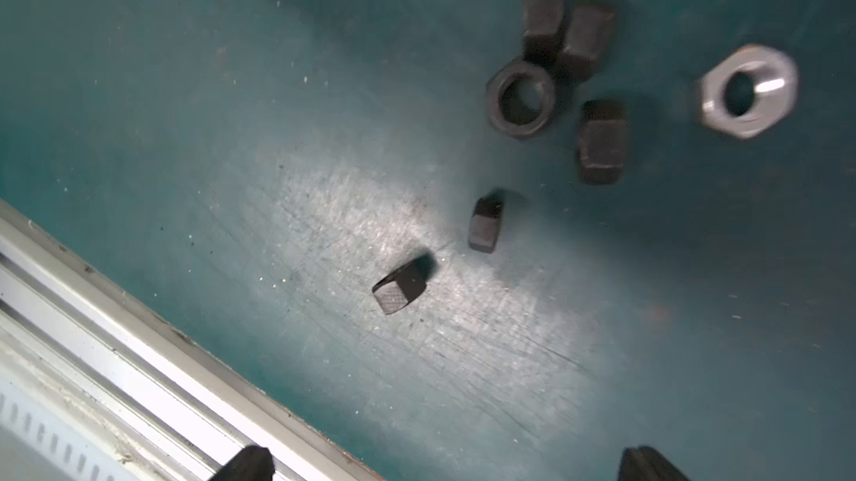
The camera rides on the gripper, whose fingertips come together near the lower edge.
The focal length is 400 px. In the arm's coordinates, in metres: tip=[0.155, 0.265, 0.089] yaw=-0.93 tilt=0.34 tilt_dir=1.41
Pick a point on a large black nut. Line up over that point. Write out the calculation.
Large black nut: pixel (522, 84)
Going straight down, the gripper lands at: (484, 329)
Gap right in the image: about 0.011 m
Gap up in the image: about 0.094 m
Image right, in the arm's axes = (cos(yaw), sin(yaw)) = (cos(-0.93), sin(-0.93)) = (0.598, -0.802)
Image up, in the arm's axes = (-sin(yaw), cos(yaw)) = (0.802, 0.598)
Move = gap right * image right + gap up * image up = 0.011 * (0.598, -0.802) + 0.094 * (0.802, 0.598) = (0.082, 0.047) m
Goal = tip + move = (0.155, 0.265) + (0.082, 0.047) = (0.237, 0.312) m
Length of the move = sqrt(0.082^2 + 0.047^2) = 0.095 m
Lined up already (within 0.02 m)? 0.095 >= 0.02, so no
